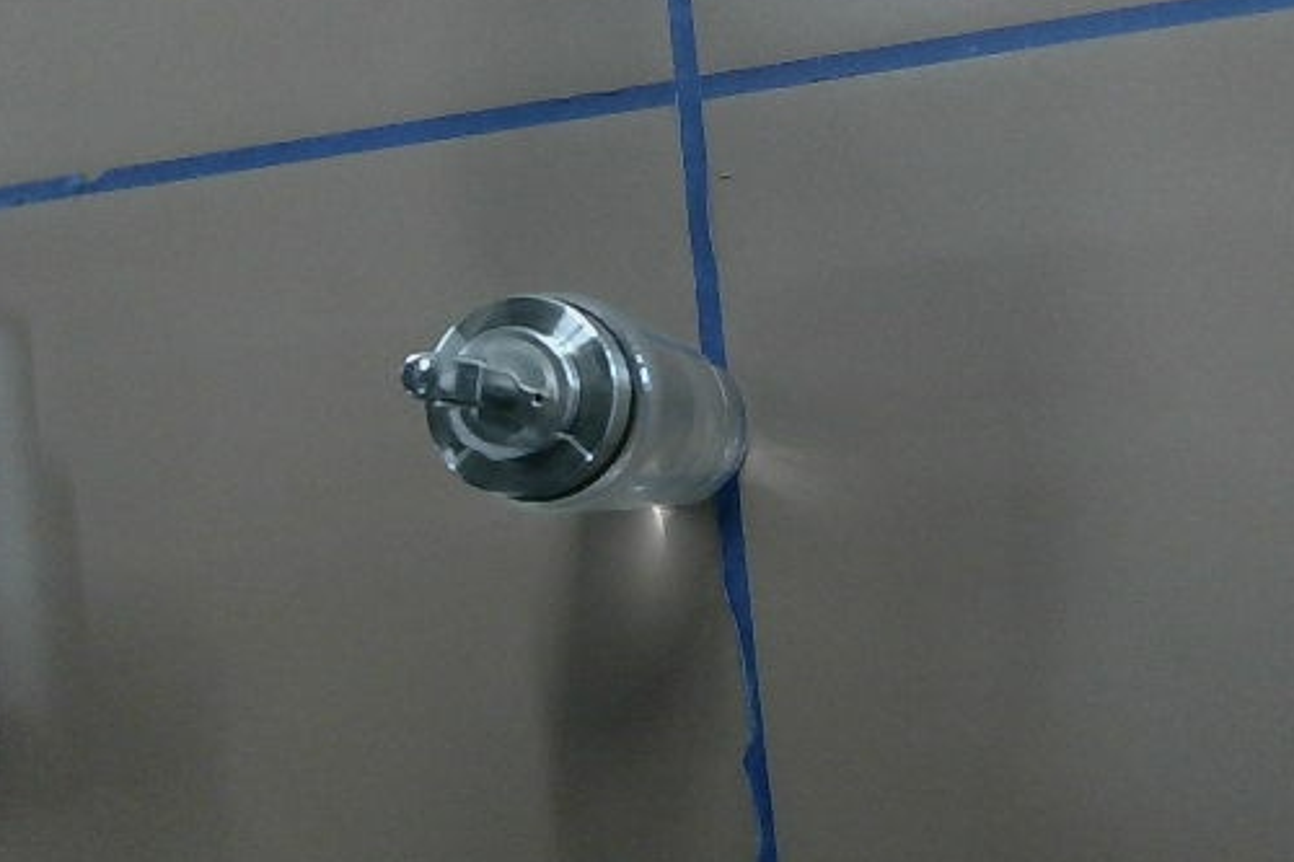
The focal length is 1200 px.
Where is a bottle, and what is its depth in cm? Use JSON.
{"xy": [560, 407], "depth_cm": 29.3}
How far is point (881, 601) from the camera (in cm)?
44.0
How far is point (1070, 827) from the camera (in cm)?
41.9
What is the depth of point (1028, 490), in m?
0.438
